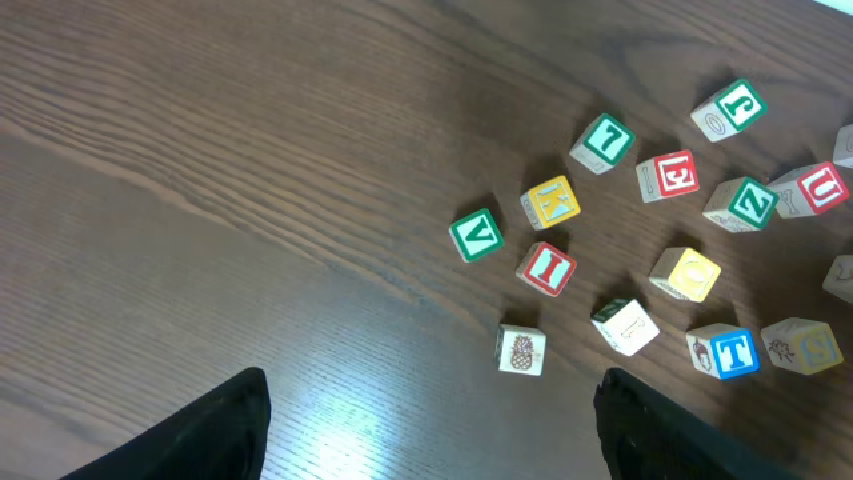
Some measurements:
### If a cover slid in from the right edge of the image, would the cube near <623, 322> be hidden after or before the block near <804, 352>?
After.

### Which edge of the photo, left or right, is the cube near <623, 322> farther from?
Left.

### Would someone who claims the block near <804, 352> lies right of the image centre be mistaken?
No.

